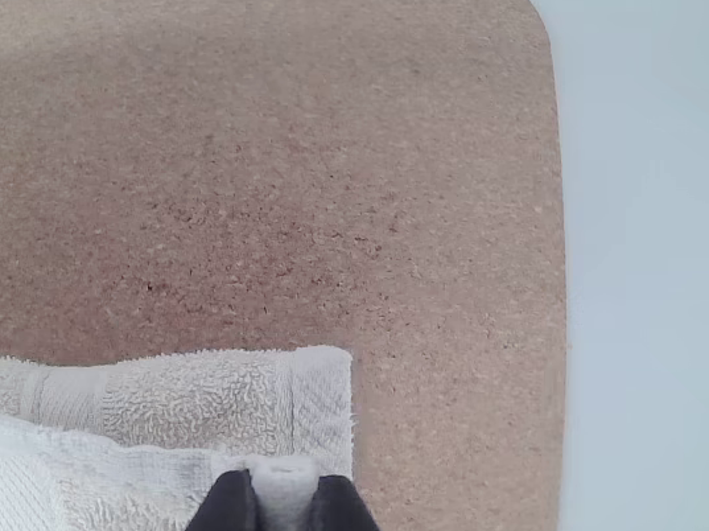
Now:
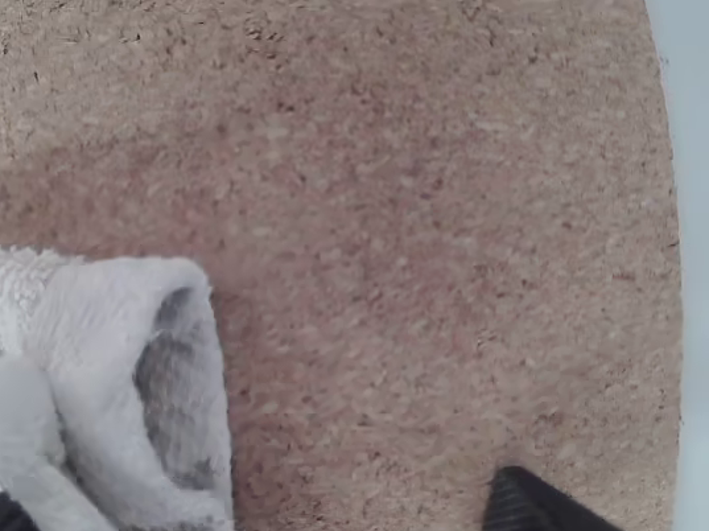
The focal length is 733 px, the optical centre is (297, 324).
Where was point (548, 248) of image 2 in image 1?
[501, 434]
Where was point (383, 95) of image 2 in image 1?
[437, 355]
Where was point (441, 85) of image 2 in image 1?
[464, 353]
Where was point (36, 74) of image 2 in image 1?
[265, 306]
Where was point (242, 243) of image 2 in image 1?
[363, 415]
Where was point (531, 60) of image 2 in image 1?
[507, 344]
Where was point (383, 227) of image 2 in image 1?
[428, 417]
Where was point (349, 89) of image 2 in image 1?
[422, 350]
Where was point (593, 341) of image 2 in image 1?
[517, 478]
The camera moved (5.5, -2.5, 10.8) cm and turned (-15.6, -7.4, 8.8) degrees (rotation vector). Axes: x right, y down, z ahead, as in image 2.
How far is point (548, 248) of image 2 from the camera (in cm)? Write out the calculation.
Match in image 1: (501, 434)
Lens distortion: too large to triangulate
Estimated depth ~ 9.8 cm
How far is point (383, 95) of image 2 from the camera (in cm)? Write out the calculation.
Match in image 1: (437, 355)
Lens distortion: too large to triangulate
Estimated depth ~ 9.8 cm
